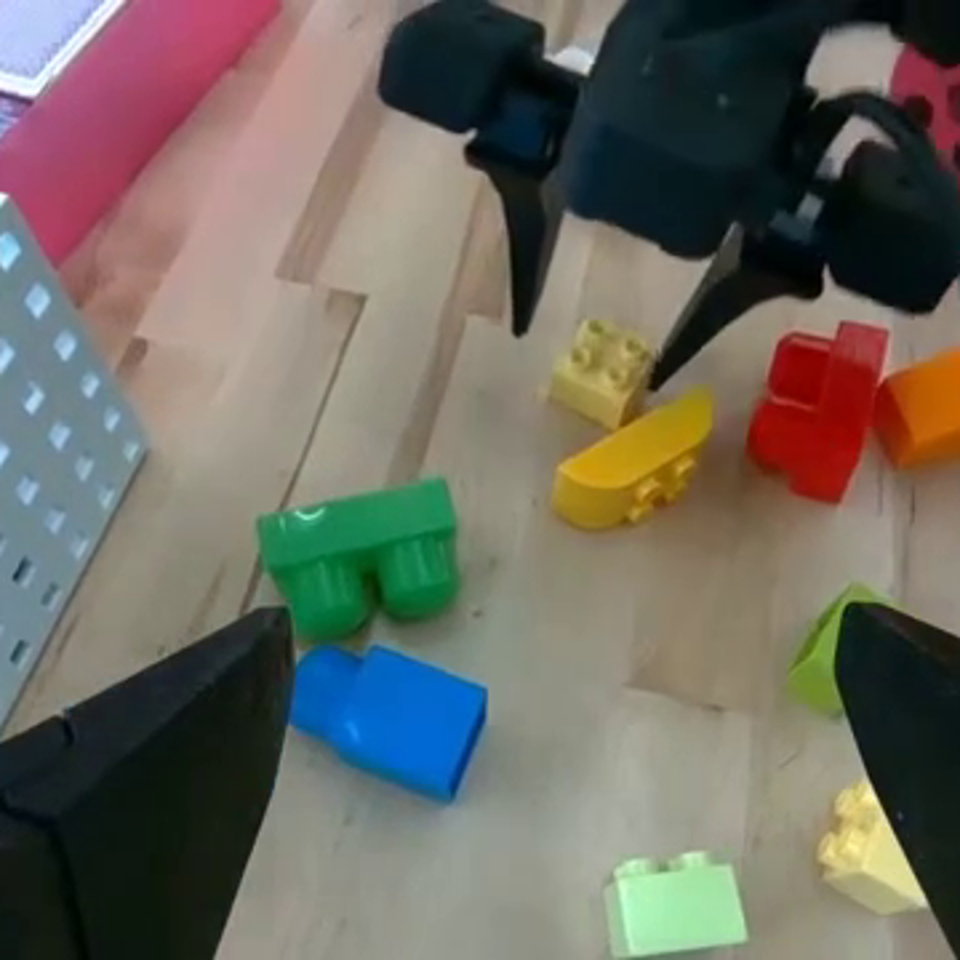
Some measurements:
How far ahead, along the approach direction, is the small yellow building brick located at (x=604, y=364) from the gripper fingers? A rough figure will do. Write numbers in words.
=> nine inches
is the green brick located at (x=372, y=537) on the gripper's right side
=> no
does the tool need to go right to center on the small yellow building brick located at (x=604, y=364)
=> yes
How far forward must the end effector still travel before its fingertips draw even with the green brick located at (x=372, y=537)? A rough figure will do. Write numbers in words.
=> six inches
